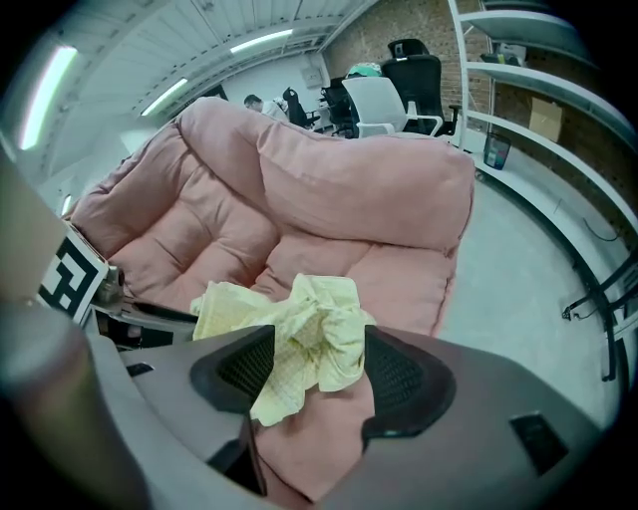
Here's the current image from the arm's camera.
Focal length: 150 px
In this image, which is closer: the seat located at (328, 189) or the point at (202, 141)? The seat located at (328, 189), it seems.
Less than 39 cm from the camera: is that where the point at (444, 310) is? yep
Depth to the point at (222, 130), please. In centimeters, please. The camera is 26.0 cm from the point at (222, 130).
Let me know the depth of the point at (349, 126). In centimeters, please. Roughly 208.9 cm.
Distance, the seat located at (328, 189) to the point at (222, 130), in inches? My estimate is 11.9 in.
